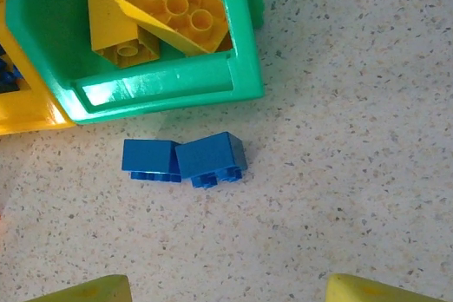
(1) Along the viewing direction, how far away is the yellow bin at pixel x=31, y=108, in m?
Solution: 0.208 meters
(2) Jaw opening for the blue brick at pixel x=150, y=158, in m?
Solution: 0.033 meters
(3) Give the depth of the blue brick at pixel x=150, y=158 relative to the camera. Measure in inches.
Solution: 7.6 inches
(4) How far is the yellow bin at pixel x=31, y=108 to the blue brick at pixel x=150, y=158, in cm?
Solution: 8.4 centimeters
